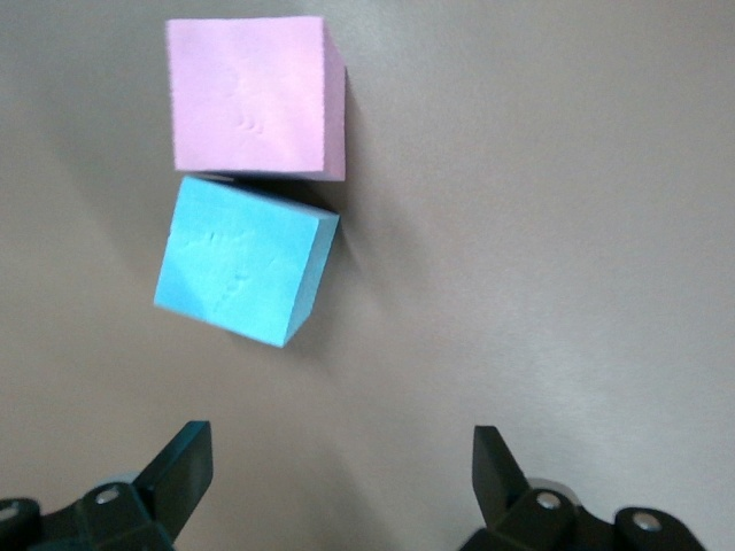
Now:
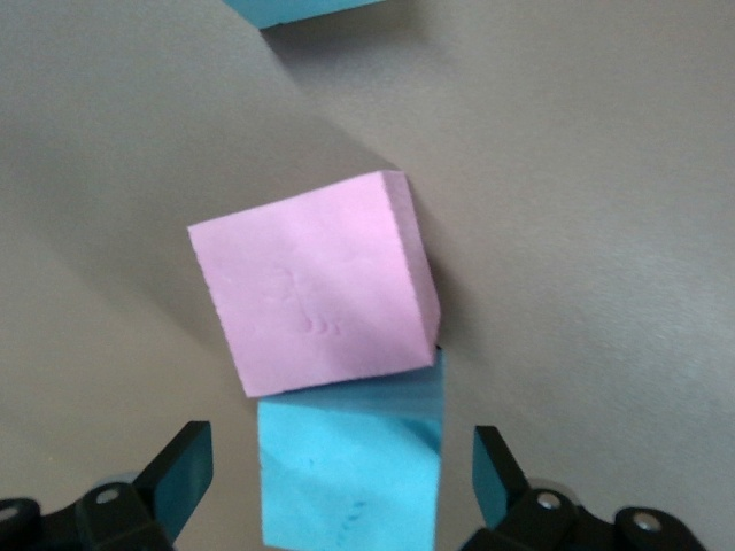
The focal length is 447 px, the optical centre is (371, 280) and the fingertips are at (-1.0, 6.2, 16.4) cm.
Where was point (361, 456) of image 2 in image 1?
[253, 238]
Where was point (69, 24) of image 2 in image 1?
out of view
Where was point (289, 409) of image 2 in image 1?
[208, 187]
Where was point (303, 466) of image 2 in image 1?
[206, 238]
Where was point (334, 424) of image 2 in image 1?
[240, 208]
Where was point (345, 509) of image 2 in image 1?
[229, 280]
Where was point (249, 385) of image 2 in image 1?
[180, 159]
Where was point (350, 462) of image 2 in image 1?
[246, 241]
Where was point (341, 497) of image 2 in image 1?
[230, 271]
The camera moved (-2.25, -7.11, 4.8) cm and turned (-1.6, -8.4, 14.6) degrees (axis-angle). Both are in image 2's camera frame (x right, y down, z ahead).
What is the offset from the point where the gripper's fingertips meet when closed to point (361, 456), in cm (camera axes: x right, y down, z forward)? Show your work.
Match in image 1: (253, 238)
Lens distortion: small
With the camera's turn undone = (253, 238) rotated by (1.6, 8.4, -14.6) degrees = (312, 249)
Disparity in y = 249 - 456 = -207 px
Pixels from centre = 249 - 280 = -31 px
Depth = (focal length * move down - pixels from centre * move ahead) / disparity = (447 * (-7.11) - (-31) * 4.8) / (-207) = (-3178.17 - (-148.8)) / (-207) = -3029.37 / (-207) = 14.6 cm
Right of the camera = (x - centre x) * depth / focal length = (361 - 371) * 14.6 / 447 = -0.3 cm
Down from the camera = (y - centre y) * depth / focal length = (456 - 280) * 14.6 / 447 = 5.7 cm
From the fingertips = (right, down, depth) - fingertips = (-0.3, 5.7, 14.6) - (-1.0, 6.2, 16.4) = (0.7, -0.5, -1.8) cm
Between the fingers? yes
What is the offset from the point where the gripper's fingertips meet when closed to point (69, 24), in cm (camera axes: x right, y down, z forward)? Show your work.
Match in image 1: out of view, so can't triangulate
Depth by eye ≈ 18.9 cm
Right of the camera ≈ -12.9 cm
Down from the camera ≈ -10.9 cm
From the fingertips = (right, down, depth) - fingertips = (-12.9, -10.9, 18.9) - (-1.0, 6.2, 16.4) = (-11.9, -17.1, 2.5) cm
Between the fingers? no
